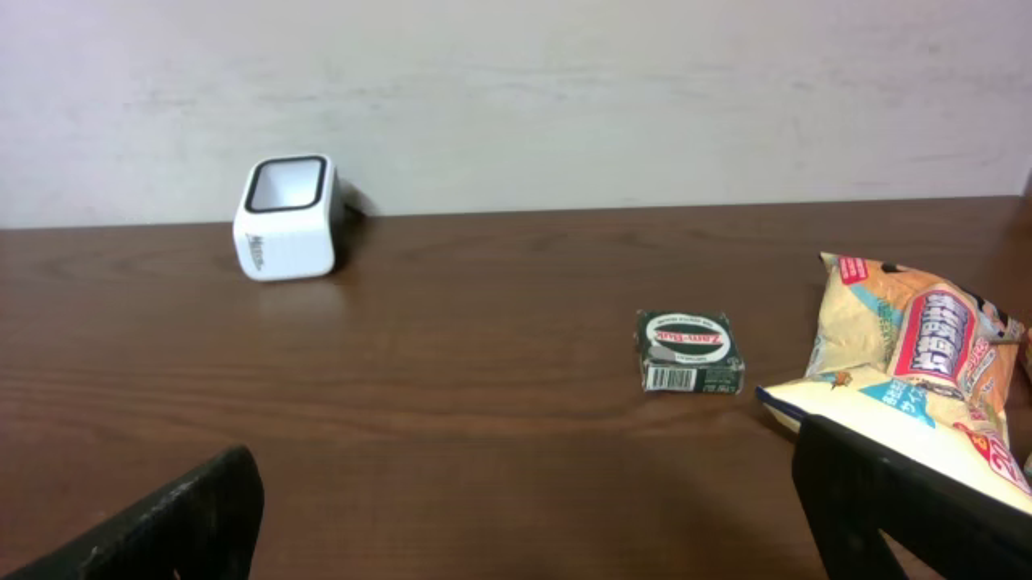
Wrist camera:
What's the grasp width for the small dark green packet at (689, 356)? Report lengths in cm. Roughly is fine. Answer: Approx. 6 cm
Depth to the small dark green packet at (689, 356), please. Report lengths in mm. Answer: Approx. 342 mm
